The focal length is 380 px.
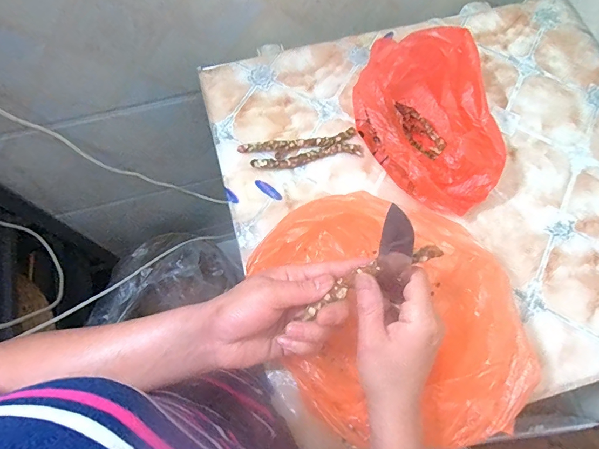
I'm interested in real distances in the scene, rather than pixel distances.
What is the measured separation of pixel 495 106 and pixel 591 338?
0.991 feet

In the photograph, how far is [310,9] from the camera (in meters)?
0.560

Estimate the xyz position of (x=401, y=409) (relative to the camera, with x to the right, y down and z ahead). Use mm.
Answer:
(77, 140, 288)

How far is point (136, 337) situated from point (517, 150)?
48.6 cm

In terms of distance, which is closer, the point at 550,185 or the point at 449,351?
the point at 449,351

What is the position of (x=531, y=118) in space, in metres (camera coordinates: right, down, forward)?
(0.307, -0.140, 0.502)

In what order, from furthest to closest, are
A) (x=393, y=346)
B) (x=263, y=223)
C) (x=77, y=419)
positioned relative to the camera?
(x=263, y=223) → (x=393, y=346) → (x=77, y=419)

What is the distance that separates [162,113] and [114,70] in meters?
0.116

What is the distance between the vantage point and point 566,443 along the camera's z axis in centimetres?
74.8

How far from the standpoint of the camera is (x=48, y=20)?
472 mm

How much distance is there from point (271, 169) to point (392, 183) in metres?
0.149

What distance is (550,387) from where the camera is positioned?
15.52 inches

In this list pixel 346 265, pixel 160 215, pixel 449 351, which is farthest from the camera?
pixel 160 215

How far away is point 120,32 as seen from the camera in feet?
1.694

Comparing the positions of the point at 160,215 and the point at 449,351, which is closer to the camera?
the point at 449,351

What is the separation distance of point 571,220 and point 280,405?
397 mm

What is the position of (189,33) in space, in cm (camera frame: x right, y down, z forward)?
(-15.9, -27.6, 54.9)

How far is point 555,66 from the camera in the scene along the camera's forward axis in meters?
0.536

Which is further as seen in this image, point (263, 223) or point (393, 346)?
point (263, 223)

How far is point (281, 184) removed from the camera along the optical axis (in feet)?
1.540

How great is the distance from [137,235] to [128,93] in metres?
0.483

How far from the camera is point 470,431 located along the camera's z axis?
33.1 centimetres

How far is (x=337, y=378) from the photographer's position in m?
0.387
